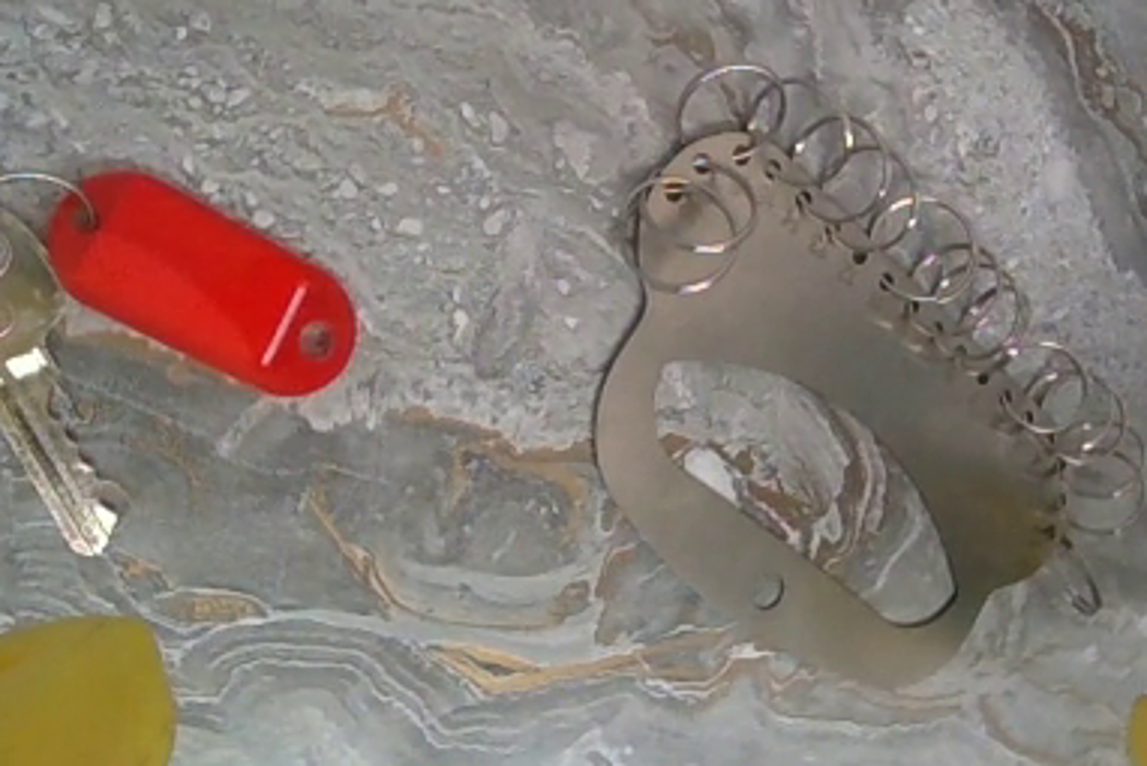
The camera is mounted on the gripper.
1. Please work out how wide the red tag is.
21 mm
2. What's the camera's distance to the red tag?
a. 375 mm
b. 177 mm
b
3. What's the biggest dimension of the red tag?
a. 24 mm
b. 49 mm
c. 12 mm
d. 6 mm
b
